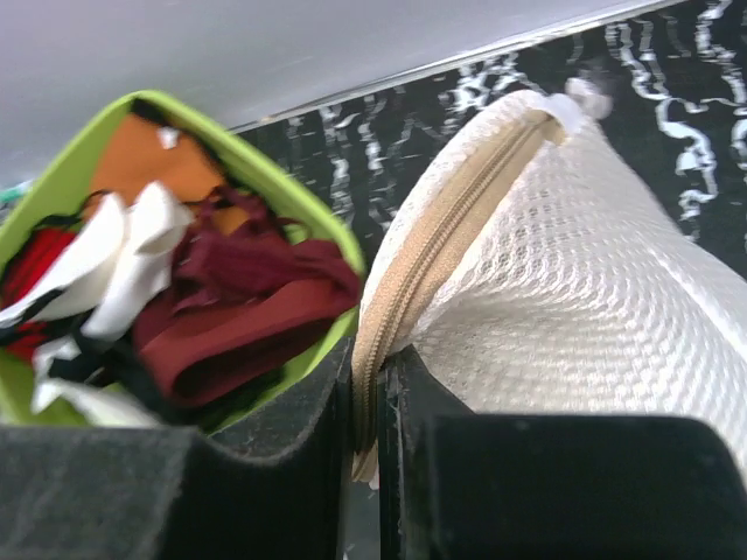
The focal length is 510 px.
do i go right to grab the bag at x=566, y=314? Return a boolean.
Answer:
True
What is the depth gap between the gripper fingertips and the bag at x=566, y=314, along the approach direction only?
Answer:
0.008 m
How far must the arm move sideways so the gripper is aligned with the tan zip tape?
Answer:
Right 0.013 m
